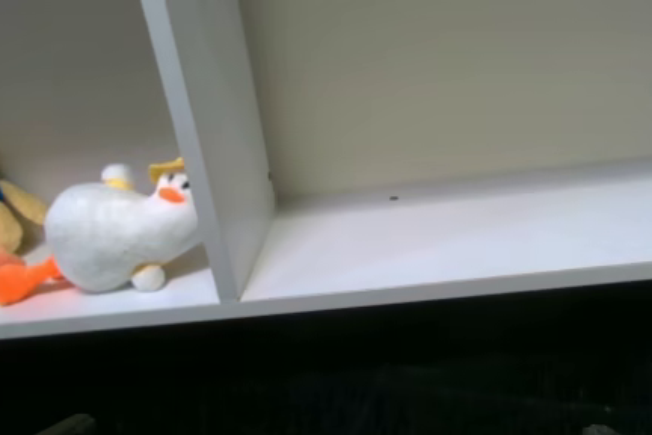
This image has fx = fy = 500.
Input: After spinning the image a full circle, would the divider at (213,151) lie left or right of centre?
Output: left
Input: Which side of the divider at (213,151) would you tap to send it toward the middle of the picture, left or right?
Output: left
